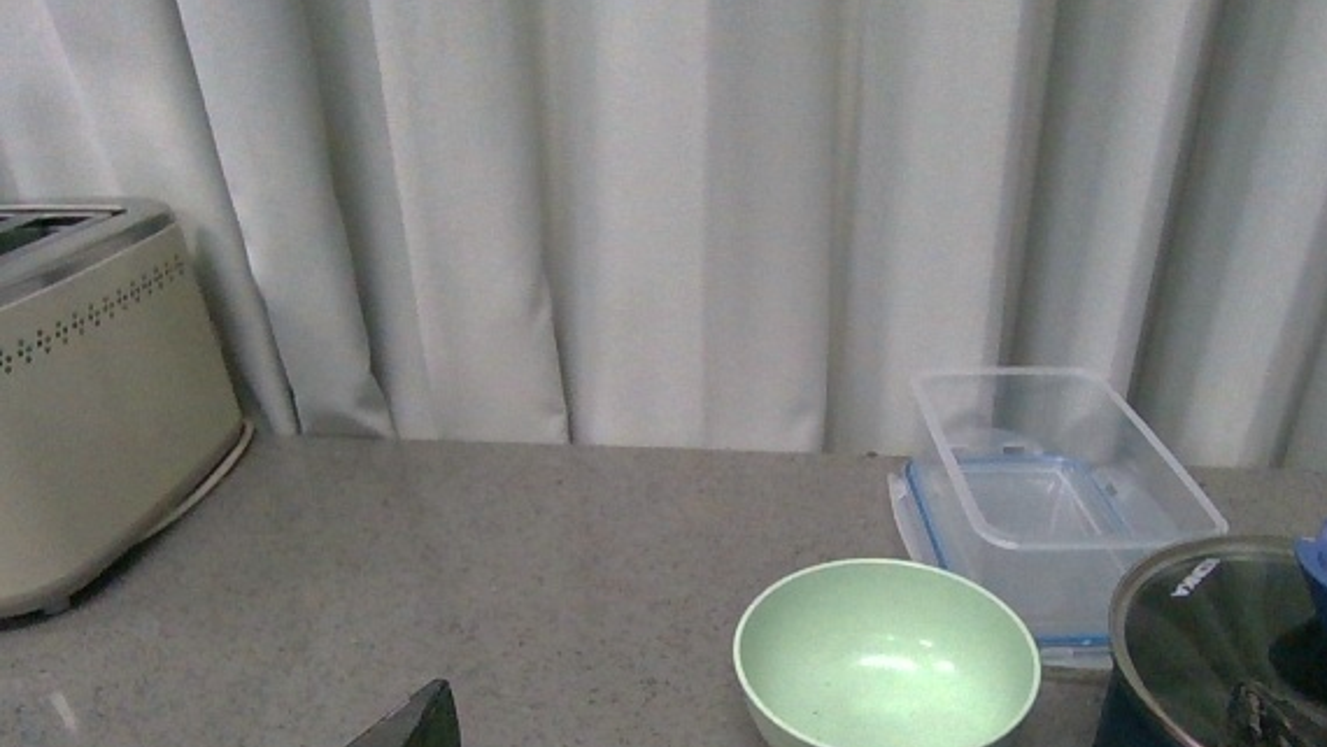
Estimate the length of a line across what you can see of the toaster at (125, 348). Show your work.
True size ≈ 23.3 cm
Opposite edges: (125, 201), (125, 550)
Size in pixels = 550 - 201 = 349 px
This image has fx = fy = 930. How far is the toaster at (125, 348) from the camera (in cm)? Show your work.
Depth = focal length * true size / size in pixels = 930 * 23.3 / 349 = 62.1 cm
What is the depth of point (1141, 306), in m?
0.63
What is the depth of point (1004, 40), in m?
0.55
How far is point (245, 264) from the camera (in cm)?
65.1
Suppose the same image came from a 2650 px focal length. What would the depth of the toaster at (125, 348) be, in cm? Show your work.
Depth = focal length * true size / size in pixels = 2650 * 23.3 / 349 = 176.9 cm
